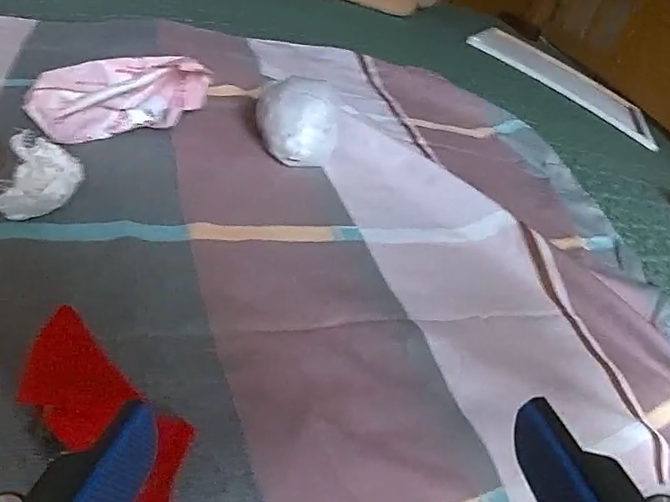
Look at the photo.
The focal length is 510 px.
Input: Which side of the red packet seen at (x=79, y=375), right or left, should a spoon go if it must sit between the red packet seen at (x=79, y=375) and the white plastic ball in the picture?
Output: right
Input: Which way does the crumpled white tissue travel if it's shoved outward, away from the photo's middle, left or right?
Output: left
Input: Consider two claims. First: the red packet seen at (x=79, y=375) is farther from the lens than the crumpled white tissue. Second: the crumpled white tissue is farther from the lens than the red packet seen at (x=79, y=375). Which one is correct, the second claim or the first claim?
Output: the second claim
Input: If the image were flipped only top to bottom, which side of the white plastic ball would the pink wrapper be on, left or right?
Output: left
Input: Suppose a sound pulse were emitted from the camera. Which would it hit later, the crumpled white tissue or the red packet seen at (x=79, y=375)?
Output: the crumpled white tissue
